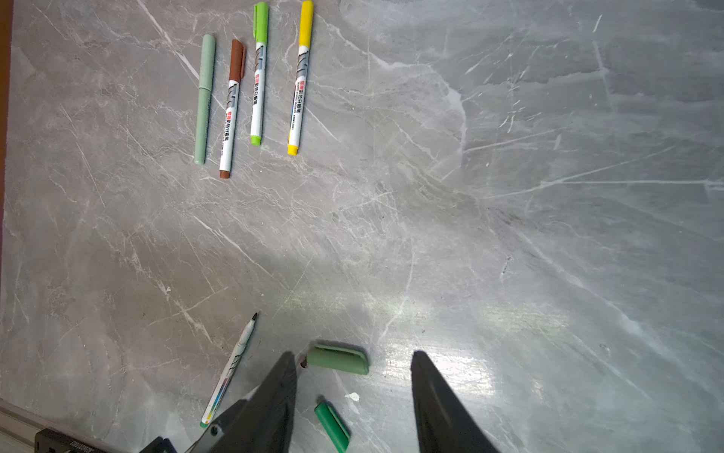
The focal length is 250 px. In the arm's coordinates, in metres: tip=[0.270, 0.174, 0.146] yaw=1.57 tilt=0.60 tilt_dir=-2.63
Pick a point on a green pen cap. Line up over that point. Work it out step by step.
Green pen cap: pixel (257, 29)
Where the gripper would land: (404, 291)
Gap right in the picture ≈ -0.152 m
Gap up in the picture ≈ 0.250 m
Picture right, in the arm's axes = (cos(yaw), sin(yaw)) = (cos(1.57), sin(1.57)) = (0.001, 1.000)
Picture up, in the arm's axes = (-sin(yaw), cos(yaw)) = (-1.000, 0.001)
Move = gap right * picture right + gap up * picture up = -0.152 * (0.001, 1.000) + 0.250 * (-1.000, 0.001) = (-0.250, -0.152) m
New position = tip + move = (0.270, 0.174) + (-0.250, -0.152) = (0.020, 0.022) m
Length of the move = sqrt((-0.250)^2 + (-0.152)^2) = 0.293 m
Lined up already (within 0.02 m)? 0.293 >= 0.02, so no
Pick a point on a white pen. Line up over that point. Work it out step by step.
White pen: pixel (232, 364)
Where the gripper would land: (404, 291)
Gap right in the picture ≈ -0.178 m
Gap up in the picture ≈ -0.081 m
Picture right, in the arm's axes = (cos(yaw), sin(yaw)) = (cos(1.57), sin(1.57)) = (0.001, 1.000)
Picture up, in the arm's axes = (-sin(yaw), cos(yaw)) = (-1.000, 0.001)
Move = gap right * picture right + gap up * picture up = -0.178 * (0.001, 1.000) + (-0.081) * (-1.000, 0.001) = (0.081, -0.178) m
New position = tip + move = (0.270, 0.174) + (0.081, -0.178) = (0.351, -0.004) m
Length of the move = sqrt(0.081^2 + (-0.178)^2) = 0.196 m
Lined up already (within 0.02 m)? 0.196 >= 0.02, so no
